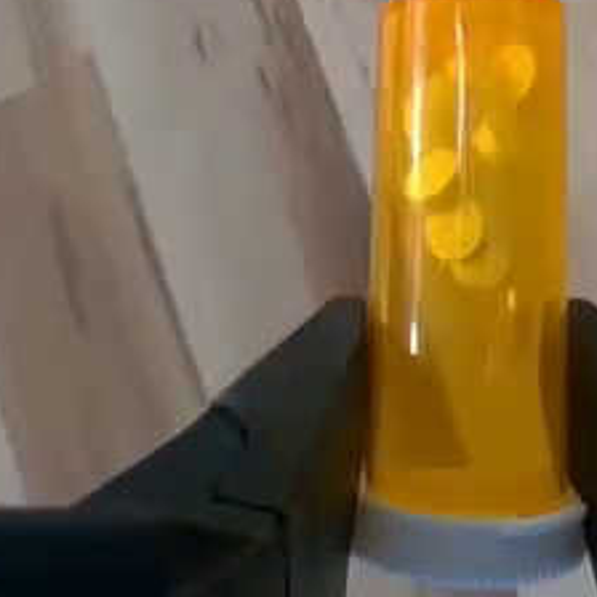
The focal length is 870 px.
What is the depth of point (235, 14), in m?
0.175
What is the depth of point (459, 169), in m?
0.097
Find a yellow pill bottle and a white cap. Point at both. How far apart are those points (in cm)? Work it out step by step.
Yellow pill bottle: pixel (470, 505), depth ≈ 8.8 cm
White cap: pixel (451, 553), depth ≈ 8.7 cm
Gap across the image ≈ 0.5 cm
Depth gap = 8.8 - 8.7 = 0.1 cm
Straight-line distance = sqrt(gap across the image^2 + depth gap^2) = sqrt(0.5^2 + 0.1^2) = 0.5 cm
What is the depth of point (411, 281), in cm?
9.6
